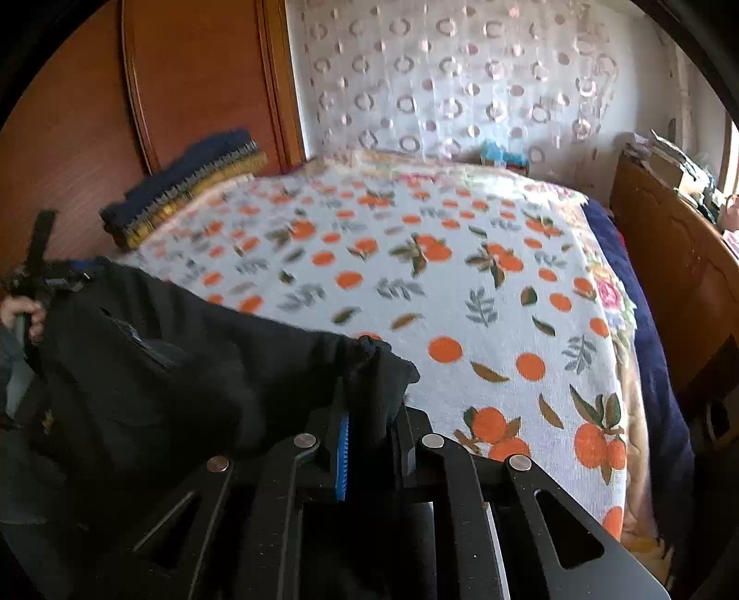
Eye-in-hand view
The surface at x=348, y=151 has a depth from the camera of 131.9cm.
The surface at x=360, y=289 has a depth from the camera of 22.3cm.
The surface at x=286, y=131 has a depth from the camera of 119.7cm.
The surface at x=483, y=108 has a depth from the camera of 139.0cm.
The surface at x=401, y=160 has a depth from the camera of 124.6cm.
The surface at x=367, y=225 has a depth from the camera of 29.4cm.
